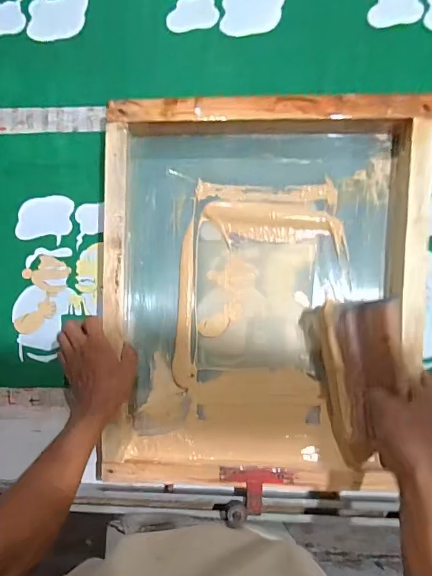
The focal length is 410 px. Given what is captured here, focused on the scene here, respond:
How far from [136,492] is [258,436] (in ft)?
0.700

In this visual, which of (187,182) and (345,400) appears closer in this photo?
(345,400)

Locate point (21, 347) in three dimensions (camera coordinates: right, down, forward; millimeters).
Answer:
(-310, 99, 611)

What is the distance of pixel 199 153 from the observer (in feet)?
2.183

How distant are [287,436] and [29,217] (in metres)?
0.528

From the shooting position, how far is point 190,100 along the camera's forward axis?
645 mm

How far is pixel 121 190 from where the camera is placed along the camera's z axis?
0.623 m

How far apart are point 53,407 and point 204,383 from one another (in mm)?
245

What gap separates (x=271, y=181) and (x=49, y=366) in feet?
1.450

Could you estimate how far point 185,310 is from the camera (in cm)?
63.7

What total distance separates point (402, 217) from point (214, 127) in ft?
0.967

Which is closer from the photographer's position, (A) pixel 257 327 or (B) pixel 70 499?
(B) pixel 70 499

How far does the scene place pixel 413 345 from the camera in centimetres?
60.4

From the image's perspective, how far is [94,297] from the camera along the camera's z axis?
634 mm

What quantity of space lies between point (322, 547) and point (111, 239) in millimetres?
1179

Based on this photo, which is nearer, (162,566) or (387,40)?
(162,566)

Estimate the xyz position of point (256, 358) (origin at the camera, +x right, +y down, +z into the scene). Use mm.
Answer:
(59, 118, 633)

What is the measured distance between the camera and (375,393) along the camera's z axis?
524 mm

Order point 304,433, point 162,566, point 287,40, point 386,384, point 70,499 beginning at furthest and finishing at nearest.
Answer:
point 287,40 > point 304,433 > point 386,384 > point 70,499 > point 162,566

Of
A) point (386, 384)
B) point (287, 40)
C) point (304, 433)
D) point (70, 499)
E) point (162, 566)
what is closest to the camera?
point (162, 566)

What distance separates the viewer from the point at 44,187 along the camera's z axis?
25.87 inches

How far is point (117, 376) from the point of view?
528 mm

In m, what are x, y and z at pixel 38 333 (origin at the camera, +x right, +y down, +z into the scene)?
(-0.283, 0.078, 0.619)
